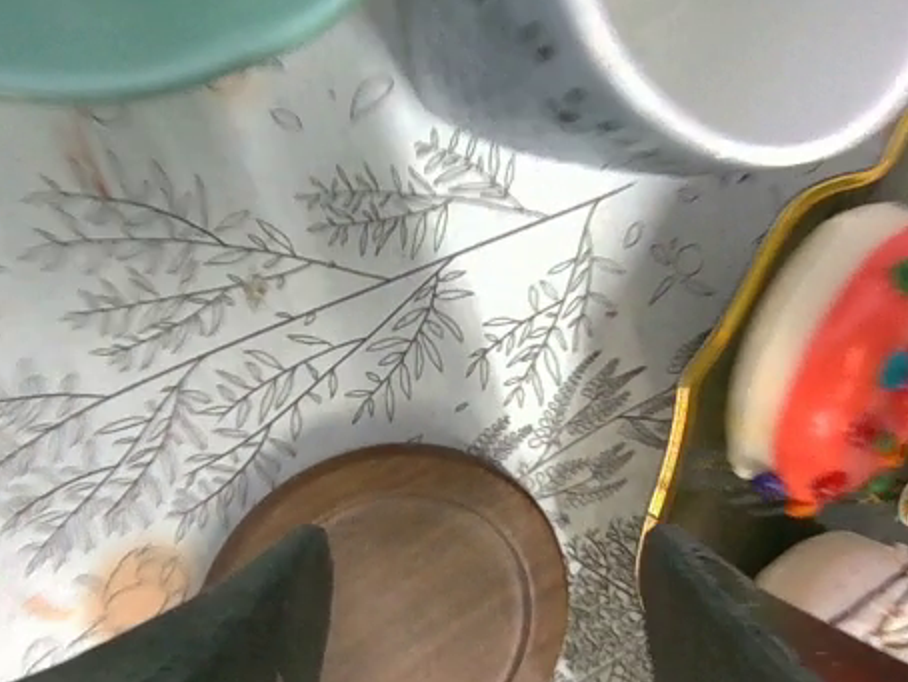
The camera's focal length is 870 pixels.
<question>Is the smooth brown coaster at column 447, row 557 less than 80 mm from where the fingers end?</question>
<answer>Yep.</answer>
